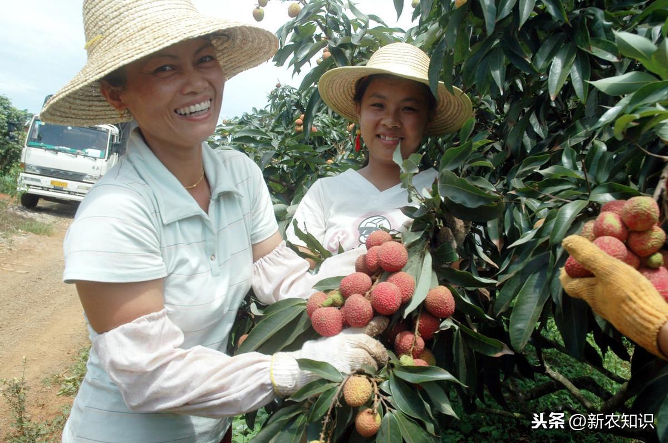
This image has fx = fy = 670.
**What is the depth value of the surface at (605, 225)? Give it in centimeters.**
About 99.4 centimetres.

**What is the depth value of the white knit glove at (327, 352)? Give it in centimeters.**
About 113.6 centimetres.

**What is the depth value of the surface at (393, 117)? Give it in centimeters.**
About 153.3 centimetres.

**What is the depth value of the white sleeve cover at (181, 370)? Give it in centimeters.**
About 109.8 centimetres.

**What is the depth value of the straw hat at (402, 68)? Give it in centimeters.**
About 150.6 centimetres.

**What is the depth value of the surface at (350, 369)? Give it in centimeters.**
About 111.6 centimetres.

